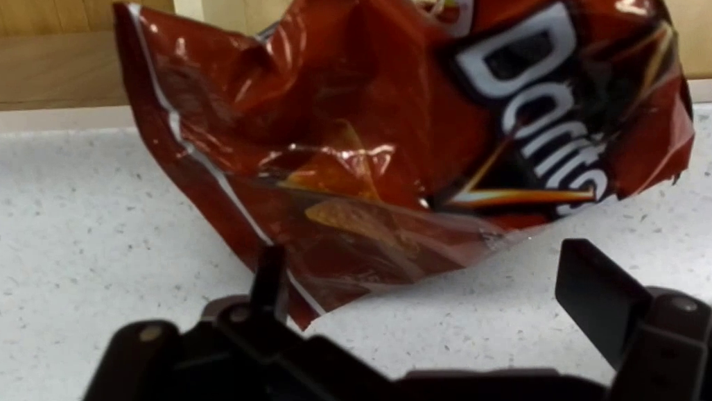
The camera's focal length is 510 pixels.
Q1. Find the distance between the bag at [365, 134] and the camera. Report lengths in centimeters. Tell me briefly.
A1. Somewhere near 13.0 cm.

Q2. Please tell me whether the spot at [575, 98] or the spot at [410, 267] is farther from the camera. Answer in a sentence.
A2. The spot at [410, 267] is the farther one.

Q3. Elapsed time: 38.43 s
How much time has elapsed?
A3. The elapsed time is 38.43 s.

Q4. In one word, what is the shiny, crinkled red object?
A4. Bag

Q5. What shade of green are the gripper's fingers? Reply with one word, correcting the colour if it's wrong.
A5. Black

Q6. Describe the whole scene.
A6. A shiny red Doritos bag is above a white speckled surface, with pictures of chips on its front. Black gripper fingers reach in from the bottom of the view. Some wooden surfaces show along the top edge.

